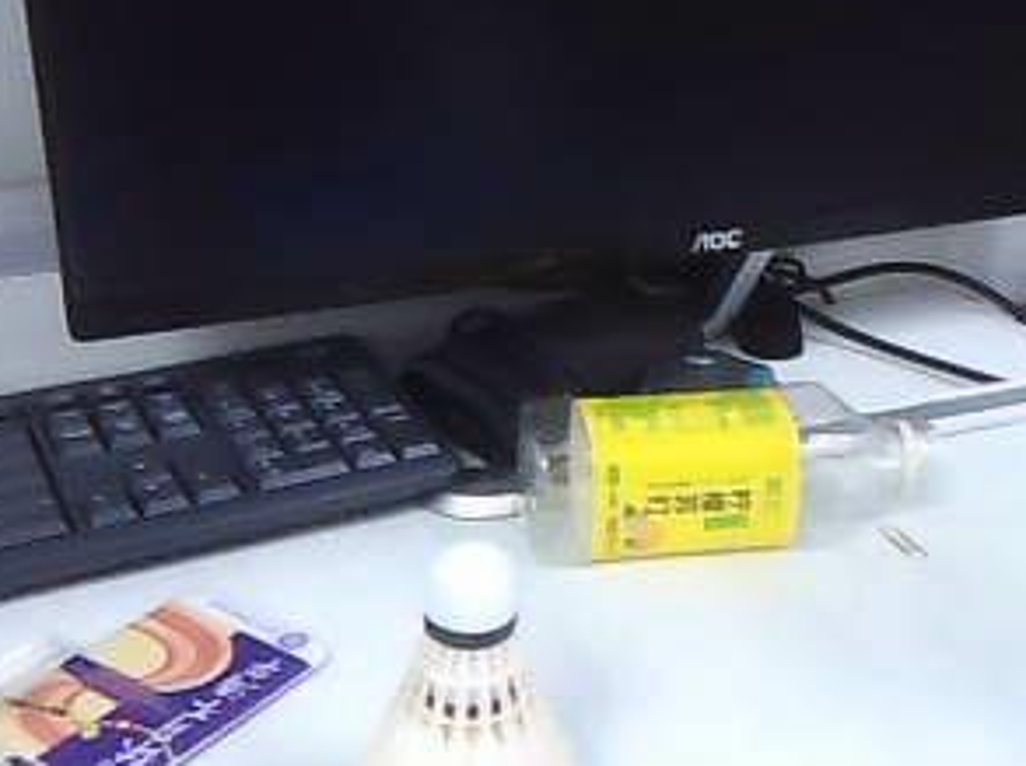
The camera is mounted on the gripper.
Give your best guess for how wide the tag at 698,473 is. around 8.1cm
